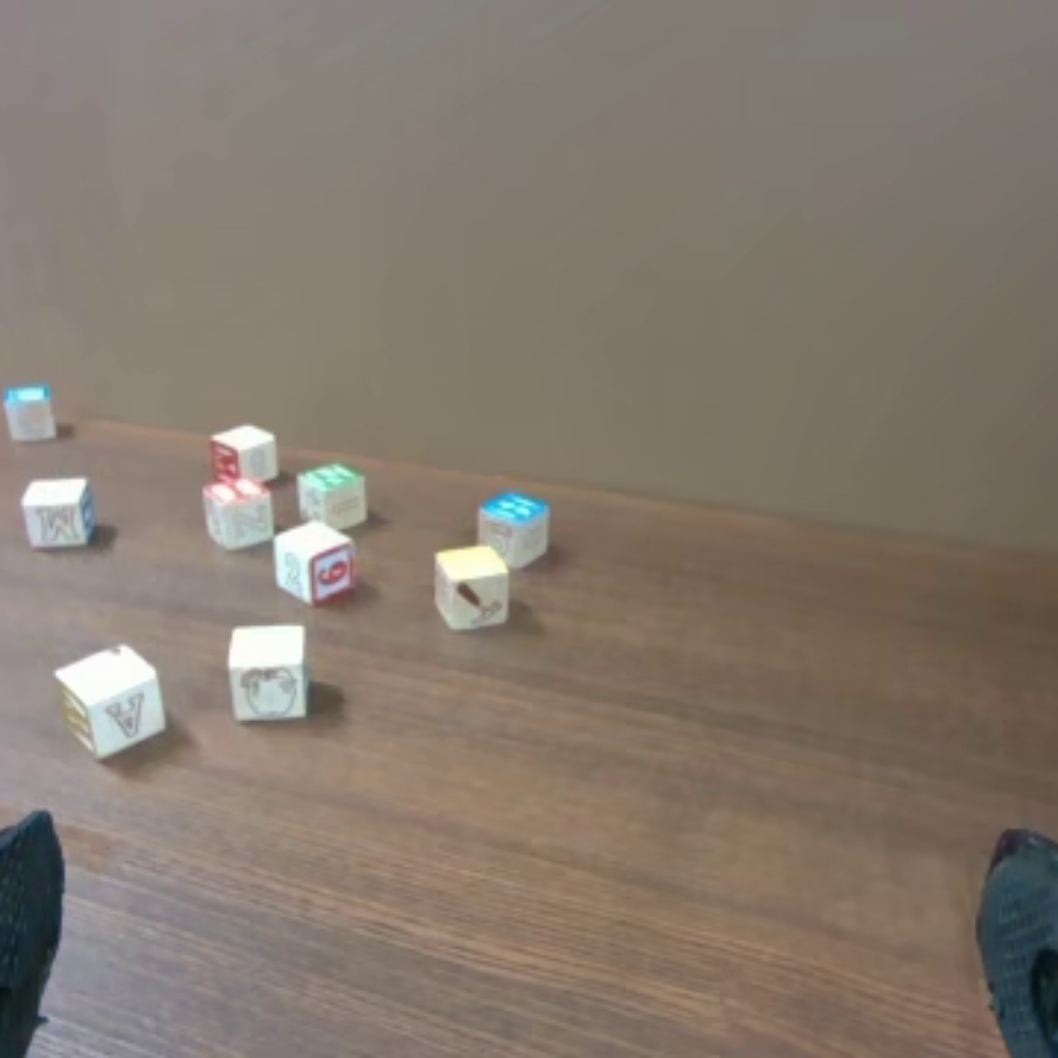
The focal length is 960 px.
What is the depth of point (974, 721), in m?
0.429
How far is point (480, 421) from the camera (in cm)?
65.6
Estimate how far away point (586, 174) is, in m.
0.568
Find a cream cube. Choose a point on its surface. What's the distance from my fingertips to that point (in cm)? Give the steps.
Where the fingertips would meet: pixel (521, 875), depth ~ 9.5 cm
Cream cube: pixel (110, 680), depth ~ 38.2 cm
Ahead = object depth - fingertip depth = 38.2 - 9.5 = 28.7 cm
Right of the fingertips ~ -16.6 cm
Down from the fingertips ~ 2.7 cm
Straight-line distance = sqrt(ahead**2 + right**2 + down**2) = sqrt(28.7**2 + (-16.6)**2 + 2.7**2) = 33.3 cm
